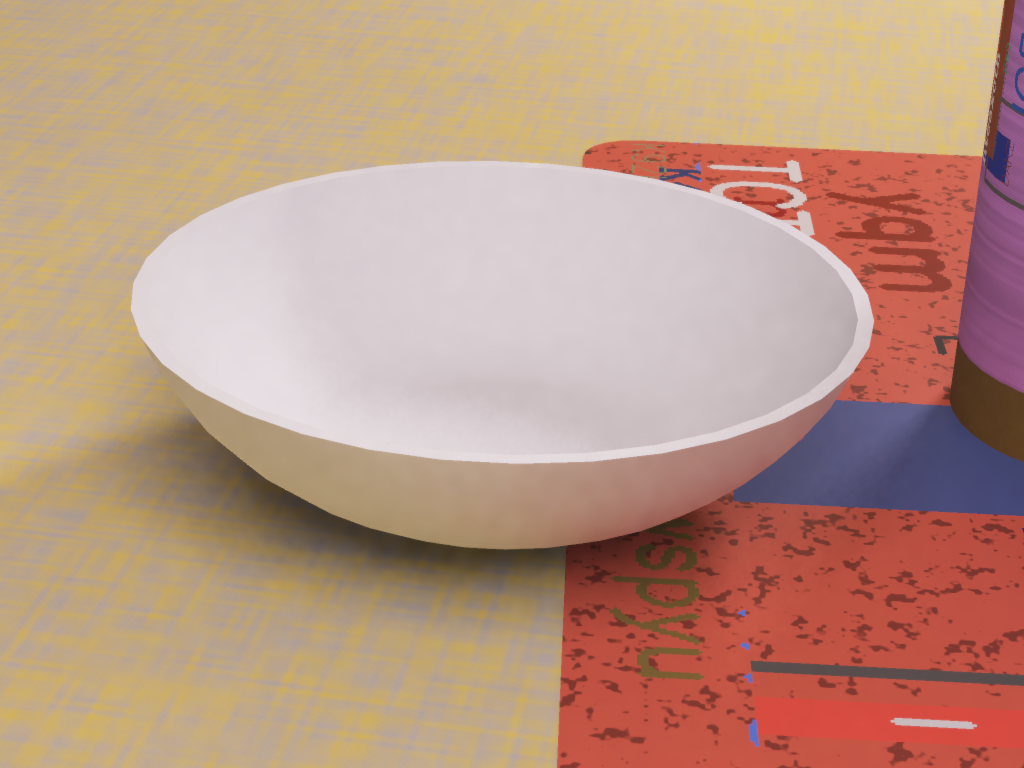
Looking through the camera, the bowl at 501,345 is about 0.457 m away.
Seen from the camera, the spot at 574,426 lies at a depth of 0.430 m.
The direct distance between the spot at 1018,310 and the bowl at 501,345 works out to 0.110 m.
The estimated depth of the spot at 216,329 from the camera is 0.424 m.
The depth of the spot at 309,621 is 0.369 m.
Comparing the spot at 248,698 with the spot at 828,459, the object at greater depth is the spot at 828,459.
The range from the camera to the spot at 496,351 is 0.457 m.
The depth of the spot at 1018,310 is 0.421 m.
